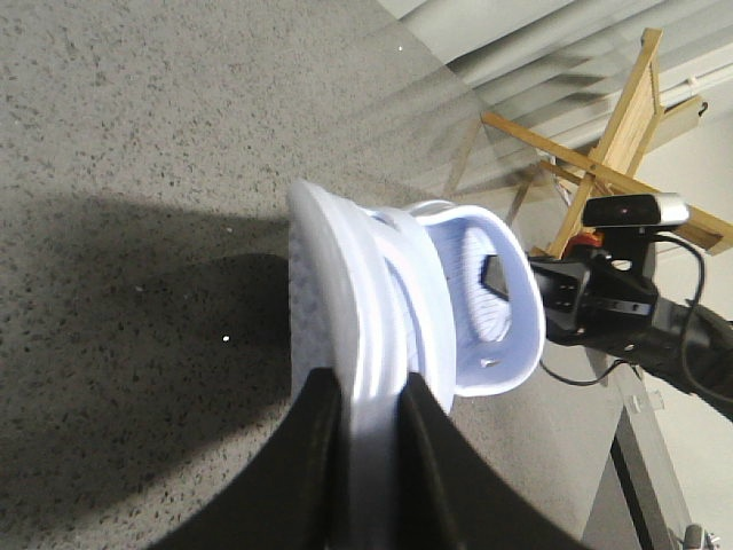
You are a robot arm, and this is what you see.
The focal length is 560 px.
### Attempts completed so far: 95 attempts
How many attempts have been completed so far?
95 attempts have been completed so far.

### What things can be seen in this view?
White curved object, black gripper fingers, black robot arm, wooden frame, grey speckled surface

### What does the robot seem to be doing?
Handling a white, curved object

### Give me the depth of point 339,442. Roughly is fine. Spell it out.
ten centimetres

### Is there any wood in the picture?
Yes, at the upper right

